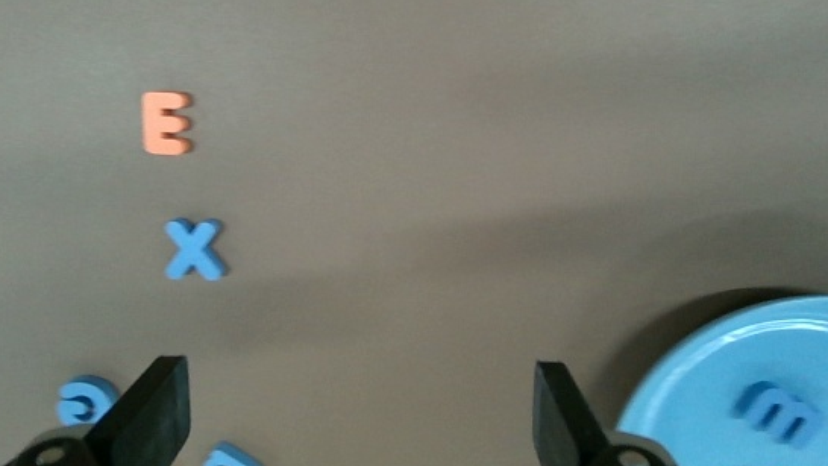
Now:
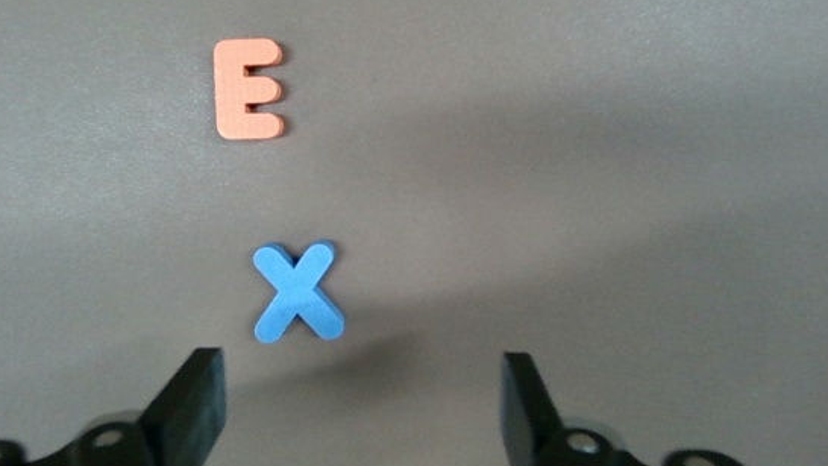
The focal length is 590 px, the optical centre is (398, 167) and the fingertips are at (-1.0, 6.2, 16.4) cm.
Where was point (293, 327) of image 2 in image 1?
[189, 271]
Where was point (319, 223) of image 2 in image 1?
[212, 208]
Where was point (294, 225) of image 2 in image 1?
[194, 208]
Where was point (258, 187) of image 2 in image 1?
[169, 183]
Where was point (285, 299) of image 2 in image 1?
[185, 254]
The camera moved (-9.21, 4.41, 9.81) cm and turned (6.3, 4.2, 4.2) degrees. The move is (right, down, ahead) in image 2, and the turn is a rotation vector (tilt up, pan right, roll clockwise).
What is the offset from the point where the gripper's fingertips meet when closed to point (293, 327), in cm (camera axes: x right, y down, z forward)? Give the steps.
Same point in image 1: (189, 271)
Lens distortion: small
Corrected for the turn = (189, 271) rotated by (-6.3, -4.2, -4.2) degrees = (143, 361)
Disparity in x = 143 − 293 = -150 px
Pixels from centre = 143 − 398 = -255 px
Depth = (focal length × move right − pixels from centre × move ahead) / disparity = (590 × (-9.21) − (-255) × 9.81) / (-150) = (-5433.9 − (-2501.55)) / (-150) = -2932.35 / (-150) = 19.5 cm
Right of the camera = (x − centre x) × depth / focal length = (293 − 398) × 19.5 / 590 = -3.5 cm
Down from the camera = (y − centre y) × depth / focal length = (327 − 167) × 19.5 / 590 = 5.3 cm
From the fingertips = (right, down, depth) − fingertips = (-3.5, 5.3, 19.5) − (-1.0, 6.2, 16.4) = (-2.5, -0.9, 3.1) cm
Between the fingers? no
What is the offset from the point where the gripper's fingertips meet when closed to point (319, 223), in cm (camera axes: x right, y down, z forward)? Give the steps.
Same point in image 1: (212, 208)
Lens distortion: small
Corrected for the turn = (212, 208) rotated by (-6.3, -4.2, -4.2) degrees = (166, 292)
Disparity in x = 166 − 319 = -153 px
Pixels from centre = 166 − 398 = -232 px
Depth = (focal length × move right − pixels from centre × move ahead) / disparity = (590 × (-9.21) − (-232) × 9.81) / (-153) = (-5433.9 − (-2275.92)) / (-153) = -3157.98 / (-153) = 20.6 cm
Right of the camera = (x − centre x) × depth / focal length = (319 − 398) × 20.6 / 590 = -2.8 cm
Down from the camera = (y − centre y) × depth / focal length = (223 − 167) × 20.6 / 590 = 2.0 cm
From the fingertips = (right, down, depth) − fingertips = (-2.8, 2.0, 20.6) − (-1.0, 6.2, 16.4) = (-1.8, -4.2, 4.2) cm
Between the fingers? no
